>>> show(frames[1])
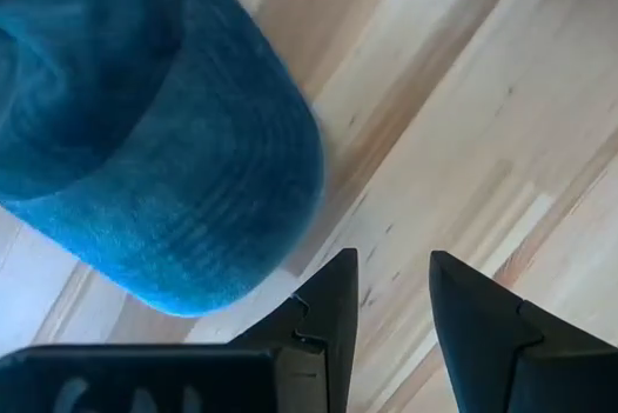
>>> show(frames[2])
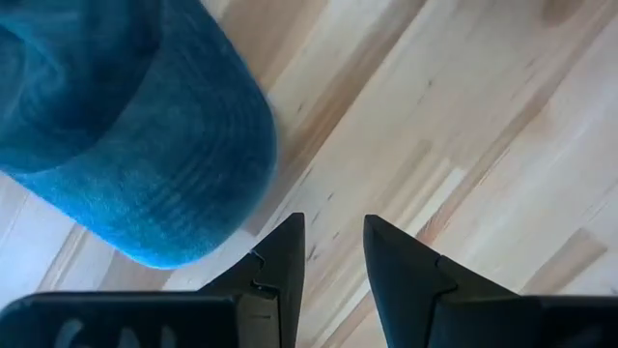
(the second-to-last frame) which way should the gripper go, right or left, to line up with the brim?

left

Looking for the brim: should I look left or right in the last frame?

left

